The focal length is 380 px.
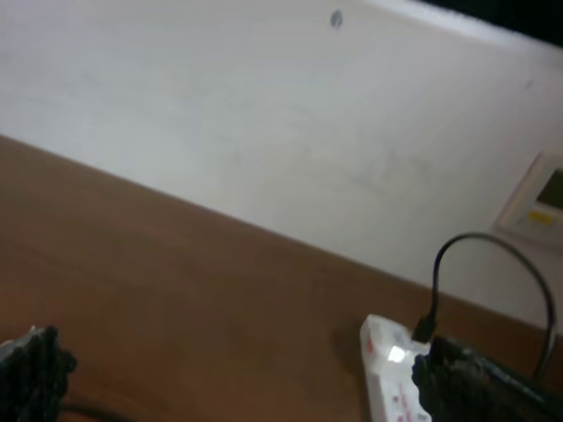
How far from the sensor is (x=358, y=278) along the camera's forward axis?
609 mm

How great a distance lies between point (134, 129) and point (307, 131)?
28.2 centimetres

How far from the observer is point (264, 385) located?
34.7cm

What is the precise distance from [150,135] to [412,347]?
484 millimetres

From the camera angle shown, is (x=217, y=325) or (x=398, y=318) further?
(x=398, y=318)

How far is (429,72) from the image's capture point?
0.552 metres

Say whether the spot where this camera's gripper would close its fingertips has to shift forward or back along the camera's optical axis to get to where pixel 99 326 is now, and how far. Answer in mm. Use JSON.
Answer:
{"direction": "forward", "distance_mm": 240}

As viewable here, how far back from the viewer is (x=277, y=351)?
0.393m

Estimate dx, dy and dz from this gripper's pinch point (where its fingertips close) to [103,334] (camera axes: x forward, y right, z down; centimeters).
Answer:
(23.4, -15.1, 7.7)

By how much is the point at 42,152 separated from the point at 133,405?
50.7cm

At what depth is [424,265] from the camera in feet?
2.167

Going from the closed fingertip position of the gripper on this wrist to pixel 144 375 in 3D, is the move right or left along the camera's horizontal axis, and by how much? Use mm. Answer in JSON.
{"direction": "left", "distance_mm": 105}

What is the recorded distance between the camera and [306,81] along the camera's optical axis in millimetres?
565

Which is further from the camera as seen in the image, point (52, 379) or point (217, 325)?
point (217, 325)

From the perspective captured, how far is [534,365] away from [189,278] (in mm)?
493

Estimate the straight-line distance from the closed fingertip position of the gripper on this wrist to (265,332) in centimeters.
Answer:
33.3

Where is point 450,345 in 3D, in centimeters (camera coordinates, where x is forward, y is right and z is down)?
(8.8, 3.8, 3.0)

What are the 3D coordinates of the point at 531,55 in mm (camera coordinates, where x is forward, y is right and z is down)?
(539, 336, -209)

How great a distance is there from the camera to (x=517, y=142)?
0.580 m

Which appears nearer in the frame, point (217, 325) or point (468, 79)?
point (217, 325)

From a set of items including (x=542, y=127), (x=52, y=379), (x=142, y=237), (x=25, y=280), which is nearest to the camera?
(x=52, y=379)

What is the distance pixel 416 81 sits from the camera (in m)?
0.557

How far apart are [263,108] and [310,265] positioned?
0.825 ft

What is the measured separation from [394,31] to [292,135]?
0.199 m

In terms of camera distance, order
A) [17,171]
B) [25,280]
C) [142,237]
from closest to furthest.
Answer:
1. [25,280]
2. [142,237]
3. [17,171]

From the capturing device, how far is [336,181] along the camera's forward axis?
61.7 centimetres

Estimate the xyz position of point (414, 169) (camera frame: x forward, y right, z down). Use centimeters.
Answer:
(60.3, 20.3, -6.4)
